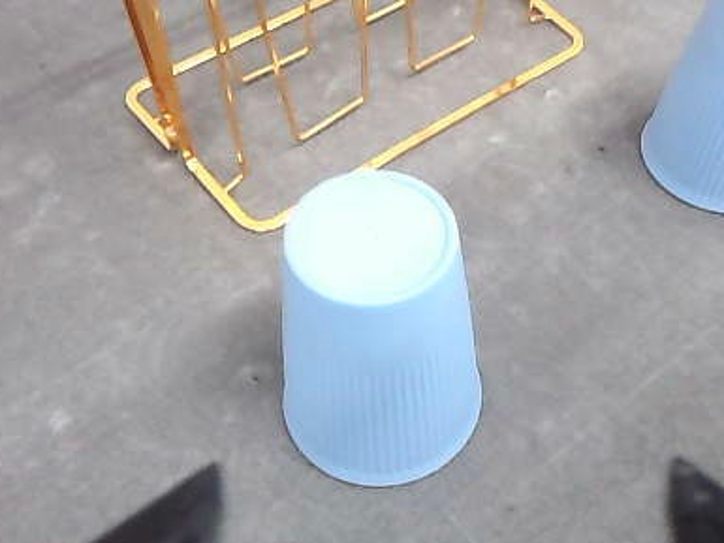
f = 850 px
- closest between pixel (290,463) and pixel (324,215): pixel (324,215)
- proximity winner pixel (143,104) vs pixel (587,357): pixel (587,357)
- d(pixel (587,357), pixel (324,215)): 6.1 inches
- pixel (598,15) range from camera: 20.1 inches
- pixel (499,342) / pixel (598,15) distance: 9.6 inches
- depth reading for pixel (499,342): 15.0 inches
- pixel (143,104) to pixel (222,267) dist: 4.9 inches
